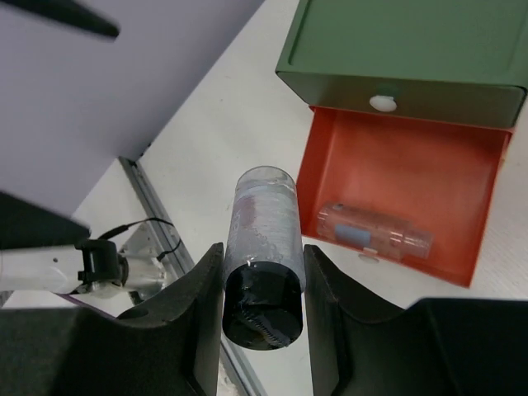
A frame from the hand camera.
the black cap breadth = 2.6 cm
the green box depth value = 21.4 cm
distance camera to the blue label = 33.8 cm
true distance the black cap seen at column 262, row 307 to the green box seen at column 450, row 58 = 21.1 cm
